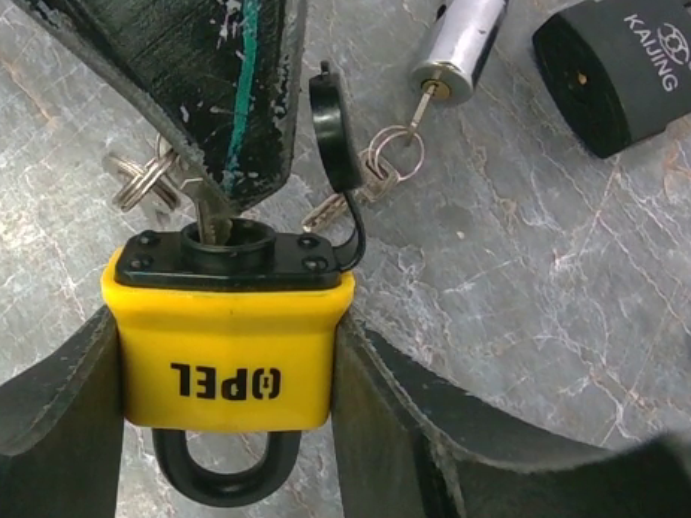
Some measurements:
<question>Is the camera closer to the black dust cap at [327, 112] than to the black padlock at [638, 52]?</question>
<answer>yes</answer>
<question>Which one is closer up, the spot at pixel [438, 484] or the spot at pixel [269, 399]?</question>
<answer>Checking the spot at pixel [438, 484] against the spot at pixel [269, 399], the one with less depth is the spot at pixel [438, 484].</answer>
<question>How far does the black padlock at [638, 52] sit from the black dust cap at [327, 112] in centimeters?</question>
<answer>Straight-line distance, the black dust cap at [327, 112] to the black padlock at [638, 52]: 17.7 centimetres.</answer>
